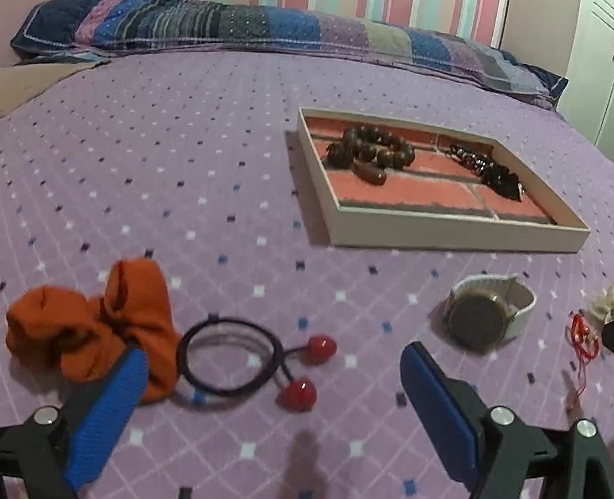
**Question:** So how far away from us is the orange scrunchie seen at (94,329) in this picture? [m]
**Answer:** Roughly 0.121 metres.

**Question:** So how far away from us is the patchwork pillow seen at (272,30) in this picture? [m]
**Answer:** Roughly 0.913 metres.

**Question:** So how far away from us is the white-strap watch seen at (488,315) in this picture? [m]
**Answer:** Roughly 0.192 metres.

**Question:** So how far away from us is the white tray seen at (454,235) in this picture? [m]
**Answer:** Roughly 0.270 metres.

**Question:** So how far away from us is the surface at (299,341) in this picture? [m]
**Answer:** Roughly 0.190 metres.

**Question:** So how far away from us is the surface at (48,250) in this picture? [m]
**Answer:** Roughly 0.204 metres.

